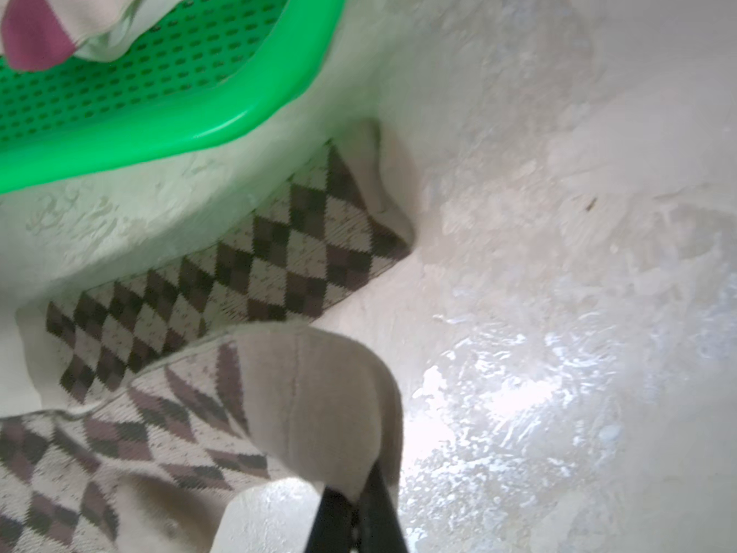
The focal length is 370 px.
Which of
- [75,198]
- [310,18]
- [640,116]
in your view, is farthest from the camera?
[75,198]

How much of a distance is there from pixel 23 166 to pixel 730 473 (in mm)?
363

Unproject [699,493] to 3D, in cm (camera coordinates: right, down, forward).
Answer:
(18.0, 11.0, 21.0)

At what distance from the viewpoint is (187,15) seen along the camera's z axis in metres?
0.216

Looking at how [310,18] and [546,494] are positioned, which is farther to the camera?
[546,494]

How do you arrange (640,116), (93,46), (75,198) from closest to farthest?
(640,116), (93,46), (75,198)

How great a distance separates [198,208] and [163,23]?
10.5cm

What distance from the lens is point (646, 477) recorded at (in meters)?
0.213

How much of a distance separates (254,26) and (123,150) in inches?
4.83

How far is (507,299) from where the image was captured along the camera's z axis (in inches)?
8.32

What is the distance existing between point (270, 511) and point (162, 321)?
0.470 ft

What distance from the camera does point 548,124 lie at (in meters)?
0.196

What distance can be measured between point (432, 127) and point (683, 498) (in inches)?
9.24

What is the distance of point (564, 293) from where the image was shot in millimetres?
206

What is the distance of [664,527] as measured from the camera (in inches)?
8.49

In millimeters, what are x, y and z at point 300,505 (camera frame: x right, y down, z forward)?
(-47, 145, 252)

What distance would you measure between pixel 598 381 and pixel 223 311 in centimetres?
22.5

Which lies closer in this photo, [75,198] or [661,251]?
[661,251]

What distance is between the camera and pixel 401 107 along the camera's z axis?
20.6 cm

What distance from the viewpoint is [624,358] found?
0.206 m

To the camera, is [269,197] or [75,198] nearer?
[269,197]

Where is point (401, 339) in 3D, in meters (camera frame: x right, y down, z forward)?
(0.019, 0.035, 0.225)

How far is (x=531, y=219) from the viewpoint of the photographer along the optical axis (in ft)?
0.668
